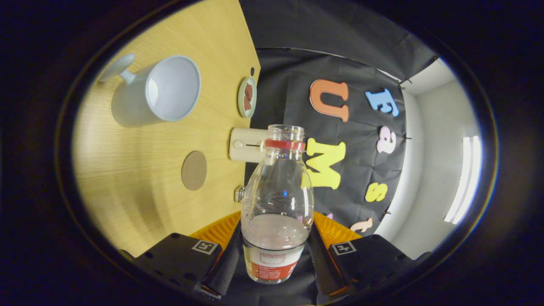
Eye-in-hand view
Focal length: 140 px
**what is distance of the spot at [202, 208] to the camera**
Maybe 0.297 metres.

**Straight-line distance, the spot at [202, 208] to the spot at [325, 219]?**
It comes to 0.307 metres.

**Give me the direct distance from the spot at [284, 91] to the spot at [266, 94].**
They're about 0.111 metres apart.

**Which is the closer of the two, the spot at [295, 204] or the spot at [266, 94]?**
The spot at [295, 204] is in front.

**Straight-line distance, the spot at [295, 204] to the spot at [357, 138]?**
Roughly 0.928 metres.

